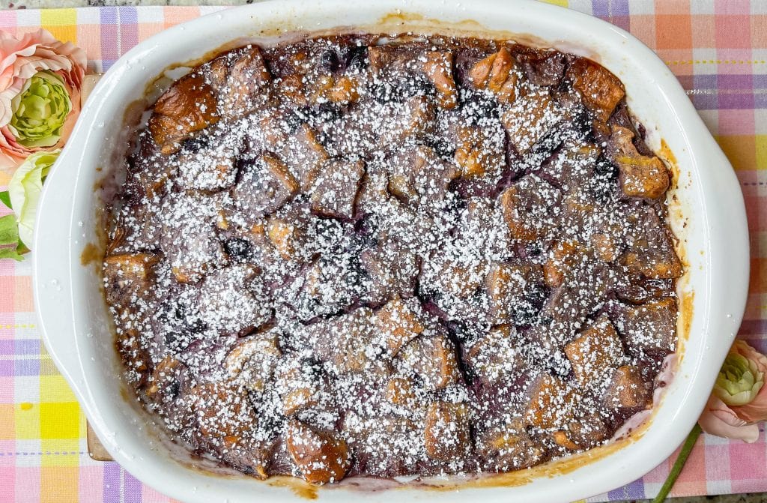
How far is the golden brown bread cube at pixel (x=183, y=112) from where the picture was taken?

I'd say 42.0 centimeters.

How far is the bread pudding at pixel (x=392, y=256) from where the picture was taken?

I'd say 42.3 centimeters.

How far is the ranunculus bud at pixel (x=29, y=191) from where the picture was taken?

I'd say 44.6 centimeters.

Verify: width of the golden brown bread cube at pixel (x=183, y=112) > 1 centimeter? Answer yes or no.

Yes

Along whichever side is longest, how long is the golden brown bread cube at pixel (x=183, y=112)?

4.1 centimeters, roughly.

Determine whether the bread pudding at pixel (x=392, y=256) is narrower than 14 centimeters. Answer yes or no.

No

